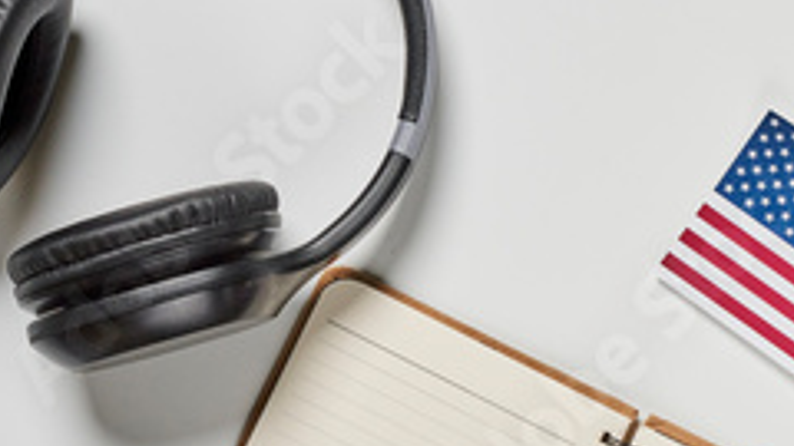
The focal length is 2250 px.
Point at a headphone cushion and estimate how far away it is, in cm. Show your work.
Pixel: (143, 246)
Opposite edges: (14, 282), (276, 206)
Span in pixels = √((276 - 14)² + (282 - 206)²) = 273 px
Actual span ≈ 8.4 cm
Depth = focal length · actual span / span in pixels = 2250 · 8.4 / 273 = 69.2 cm
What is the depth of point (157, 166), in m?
0.756
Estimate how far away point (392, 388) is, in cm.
75.1
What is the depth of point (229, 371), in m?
0.756
